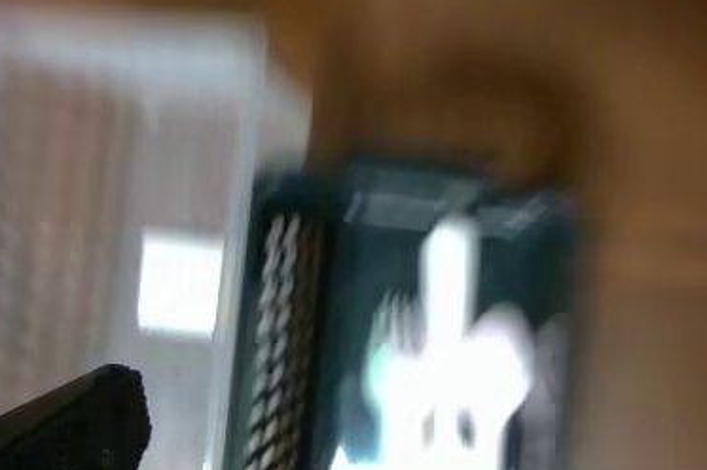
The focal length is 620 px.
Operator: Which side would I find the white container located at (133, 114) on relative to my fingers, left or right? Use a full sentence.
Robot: With the gripper as reference, the white container sits to the left.
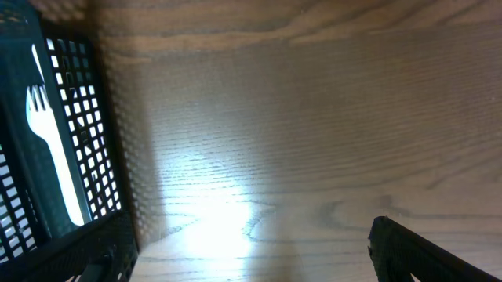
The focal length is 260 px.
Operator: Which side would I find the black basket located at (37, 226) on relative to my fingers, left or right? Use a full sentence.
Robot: With the gripper as reference, the black basket located at (37, 226) sits to the left.
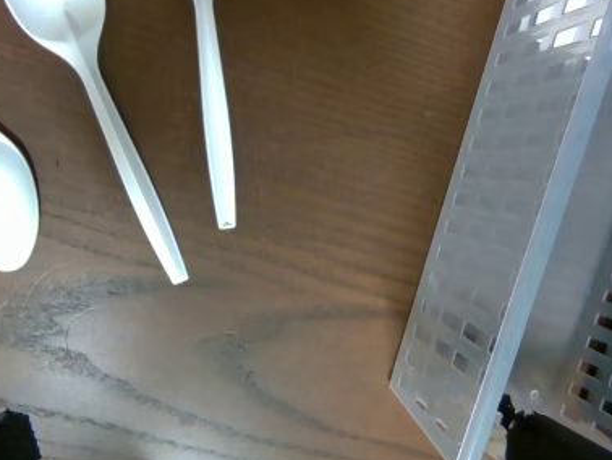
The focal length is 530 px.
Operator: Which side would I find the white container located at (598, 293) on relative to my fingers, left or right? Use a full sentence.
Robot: With the gripper as reference, the white container sits to the right.
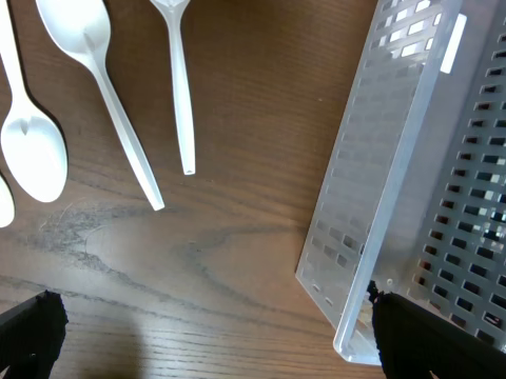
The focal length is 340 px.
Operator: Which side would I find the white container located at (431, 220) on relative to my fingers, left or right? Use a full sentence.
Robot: With the gripper as reference, the white container sits to the right.
